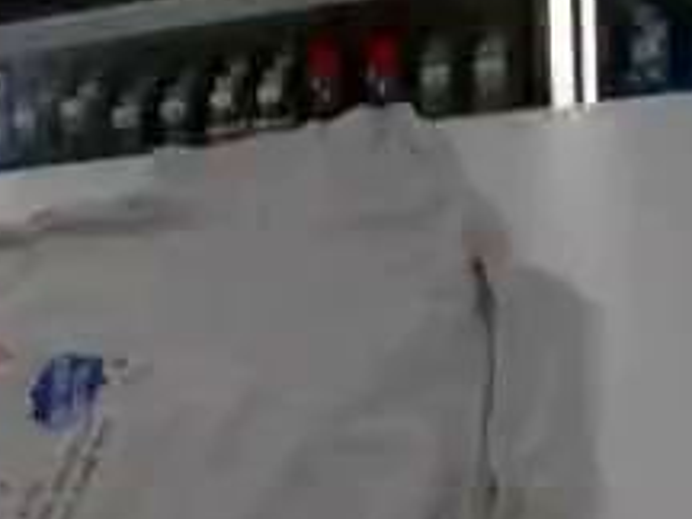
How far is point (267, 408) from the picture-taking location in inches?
17.24

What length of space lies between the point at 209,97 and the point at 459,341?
116.5cm

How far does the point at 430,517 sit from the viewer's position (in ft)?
1.20

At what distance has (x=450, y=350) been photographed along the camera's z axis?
0.46 m

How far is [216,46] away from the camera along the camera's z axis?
167.3 centimetres

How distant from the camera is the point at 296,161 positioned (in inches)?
26.32

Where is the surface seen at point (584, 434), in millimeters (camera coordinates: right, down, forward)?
(85, 64, 398)

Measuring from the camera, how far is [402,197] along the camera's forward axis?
59.7cm

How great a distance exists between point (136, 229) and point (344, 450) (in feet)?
0.86

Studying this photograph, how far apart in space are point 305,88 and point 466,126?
34.00 inches

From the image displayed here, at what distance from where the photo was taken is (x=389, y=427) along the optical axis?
0.42 m

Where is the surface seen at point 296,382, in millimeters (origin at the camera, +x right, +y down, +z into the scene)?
(-22, 53, 453)

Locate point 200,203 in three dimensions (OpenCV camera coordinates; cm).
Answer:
(-8.7, -3.3, 63.1)

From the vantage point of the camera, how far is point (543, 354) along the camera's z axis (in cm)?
44.5

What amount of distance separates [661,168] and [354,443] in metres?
0.26

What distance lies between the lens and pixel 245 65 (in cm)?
159.2

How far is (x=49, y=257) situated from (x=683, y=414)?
0.36 metres
